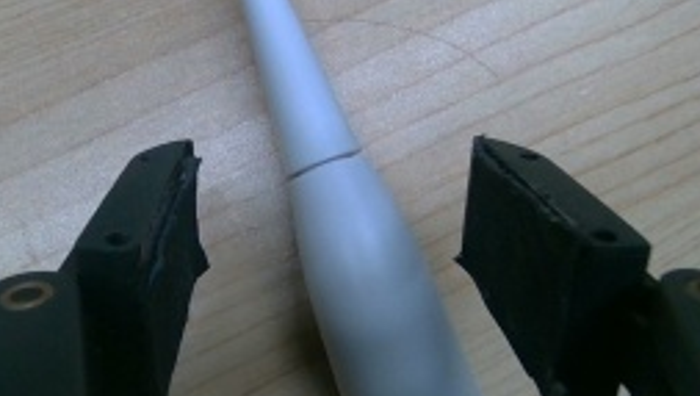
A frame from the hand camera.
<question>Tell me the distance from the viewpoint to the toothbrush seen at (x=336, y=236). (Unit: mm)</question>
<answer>112</answer>
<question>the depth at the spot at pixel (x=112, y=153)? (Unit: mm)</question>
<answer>125</answer>
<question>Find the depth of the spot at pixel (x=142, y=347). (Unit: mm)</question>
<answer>71</answer>
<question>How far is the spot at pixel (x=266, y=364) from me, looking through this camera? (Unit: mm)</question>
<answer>127</answer>
